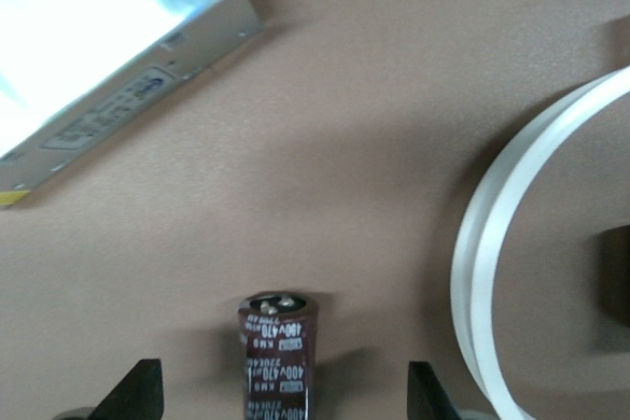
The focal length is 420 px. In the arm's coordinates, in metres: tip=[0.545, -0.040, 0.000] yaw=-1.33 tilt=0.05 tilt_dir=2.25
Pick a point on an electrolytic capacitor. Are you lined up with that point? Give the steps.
Electrolytic capacitor: pixel (277, 383)
Spot straight below the gripper: (285, 384)
Offset right in the picture ≈ -0.001 m
Offset up in the picture ≈ 0.008 m
Picture right, in the arm's axes = (cos(yaw), sin(yaw)) = (cos(-1.33), sin(-1.33)) = (0.238, -0.971)
Picture up, in the arm's axes = (-sin(yaw), cos(yaw)) = (0.971, 0.238)
Move = offset right × picture right + offset up × picture up = -0.001 × (0.238, -0.971) + 0.008 × (0.971, 0.238) = (0.008, 0.003) m
Goal = tip + move = (0.545, -0.040) + (0.008, 0.003) = (0.553, -0.037) m
Distance to move = √(0.008² + 0.003²) = 0.009 m
Lined up (within 0.02 m)? 0.009 < 0.02, so yes
